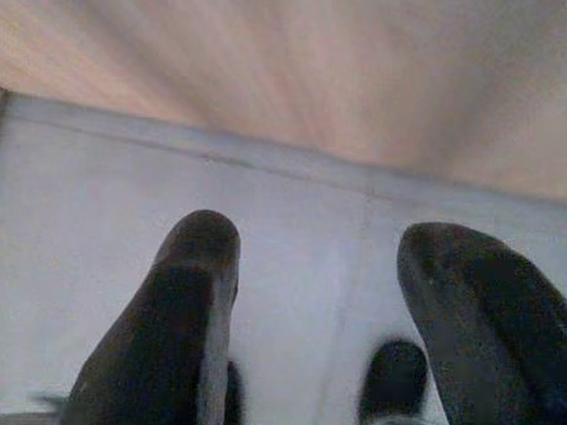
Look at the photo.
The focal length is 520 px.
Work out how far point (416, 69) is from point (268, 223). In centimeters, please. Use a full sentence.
The real-world distance between point (416, 69) and point (268, 223) is approximately 37 centimeters.
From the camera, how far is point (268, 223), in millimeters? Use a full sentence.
From the viewpoint of this photo, point (268, 223) is 638 millimeters away.
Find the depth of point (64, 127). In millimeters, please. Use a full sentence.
In camera coordinates, point (64, 127) has a depth of 692 millimeters.
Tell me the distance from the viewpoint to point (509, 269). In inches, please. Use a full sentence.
Point (509, 269) lies at roughly 3 inches from the camera.
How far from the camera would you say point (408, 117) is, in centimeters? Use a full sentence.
Looking through the camera, point (408, 117) is about 37 centimeters away.
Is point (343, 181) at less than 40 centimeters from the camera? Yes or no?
No.
